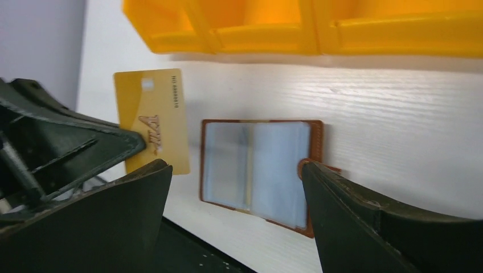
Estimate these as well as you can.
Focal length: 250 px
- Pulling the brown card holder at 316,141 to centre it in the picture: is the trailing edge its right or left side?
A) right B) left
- A)
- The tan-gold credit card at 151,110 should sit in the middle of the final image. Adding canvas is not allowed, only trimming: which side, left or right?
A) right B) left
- A)
